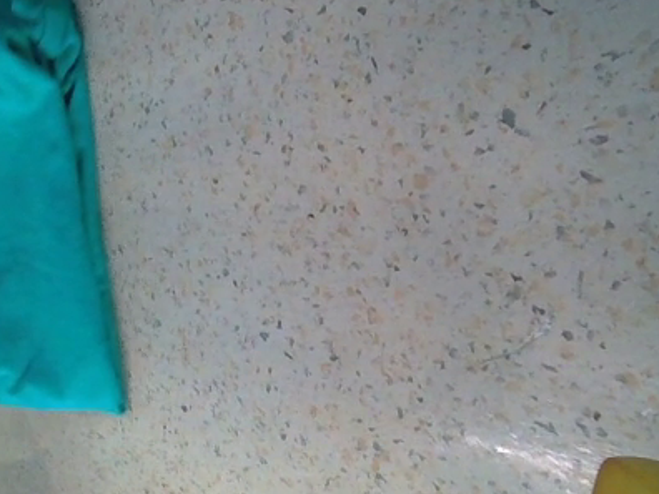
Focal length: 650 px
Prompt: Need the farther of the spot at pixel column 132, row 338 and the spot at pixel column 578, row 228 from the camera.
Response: the spot at pixel column 132, row 338

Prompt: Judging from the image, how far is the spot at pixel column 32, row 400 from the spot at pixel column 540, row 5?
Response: around 10.9 inches

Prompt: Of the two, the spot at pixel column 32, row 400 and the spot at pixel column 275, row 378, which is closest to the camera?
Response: the spot at pixel column 275, row 378

